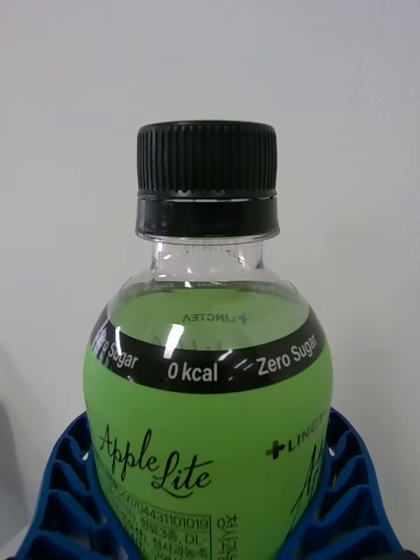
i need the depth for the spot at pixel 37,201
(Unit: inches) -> Around 13.7 in
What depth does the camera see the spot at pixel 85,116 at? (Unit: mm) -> Around 269 mm
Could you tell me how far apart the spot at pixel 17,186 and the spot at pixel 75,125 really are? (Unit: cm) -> Around 12.7 cm
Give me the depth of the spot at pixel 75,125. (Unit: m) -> Around 0.278 m
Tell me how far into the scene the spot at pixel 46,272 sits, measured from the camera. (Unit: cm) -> Around 38.7 cm
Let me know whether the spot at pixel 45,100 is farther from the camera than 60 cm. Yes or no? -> No
